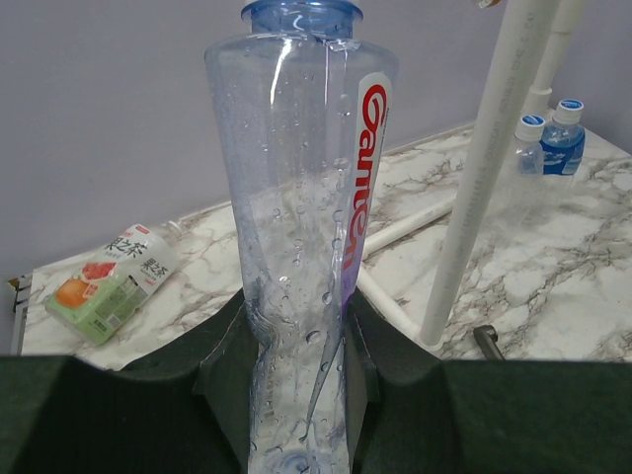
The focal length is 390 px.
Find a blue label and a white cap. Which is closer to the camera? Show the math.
Blue label: pixel (563, 160), depth ~ 55.5 cm
White cap: pixel (529, 128), depth ~ 48.0 cm
Comparison: 48.0 < 55.5
Closer to the camera: white cap
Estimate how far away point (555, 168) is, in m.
0.570
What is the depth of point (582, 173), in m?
0.719
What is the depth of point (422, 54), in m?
0.704
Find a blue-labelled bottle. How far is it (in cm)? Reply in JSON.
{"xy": [565, 135], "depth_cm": 52.8}
